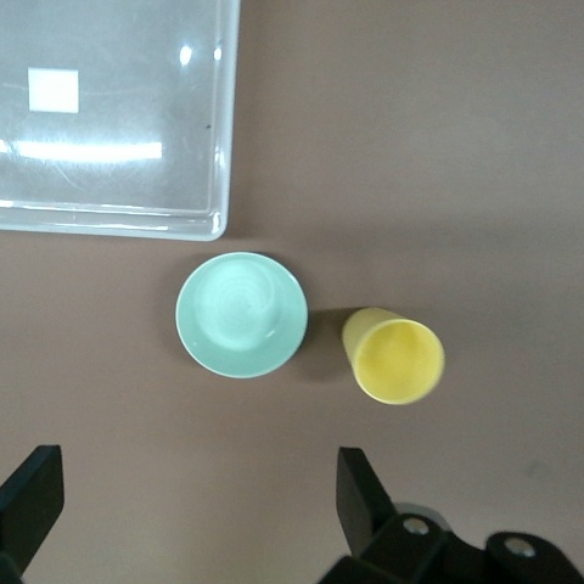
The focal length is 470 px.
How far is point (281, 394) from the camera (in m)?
0.50
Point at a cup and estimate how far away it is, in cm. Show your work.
Position in the image: (394, 354)
Edges: (341, 340), (439, 377)
Span in the image = sqrt((439 - 341)**2 + (377 - 340)**2) = 105 px
Physical span ~ 9.1 cm
Distance = focal length * physical span / span in the image = 470 * 9.1 / 105 = 40.7 cm
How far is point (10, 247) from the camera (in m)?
0.46
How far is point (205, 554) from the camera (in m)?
0.54
